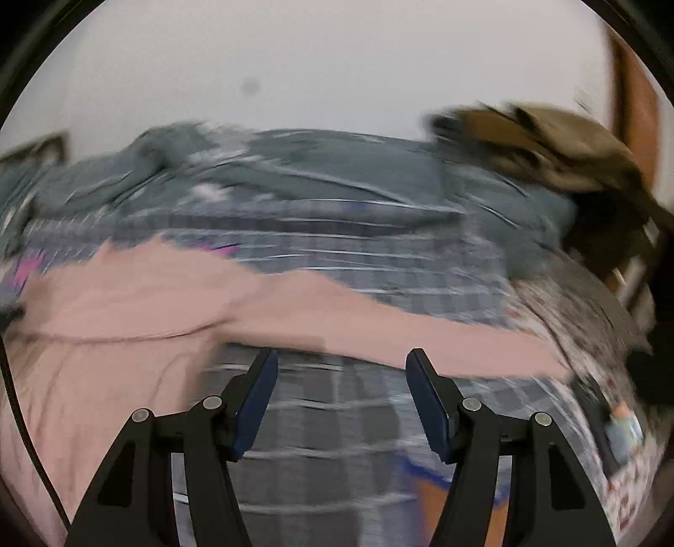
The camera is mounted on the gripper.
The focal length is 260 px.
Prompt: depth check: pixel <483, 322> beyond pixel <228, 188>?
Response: No

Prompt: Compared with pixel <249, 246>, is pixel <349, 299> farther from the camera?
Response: No

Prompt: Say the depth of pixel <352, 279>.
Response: Depth: 32.8 cm.

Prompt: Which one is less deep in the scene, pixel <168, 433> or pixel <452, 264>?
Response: Pixel <168, 433> is the nearer one.

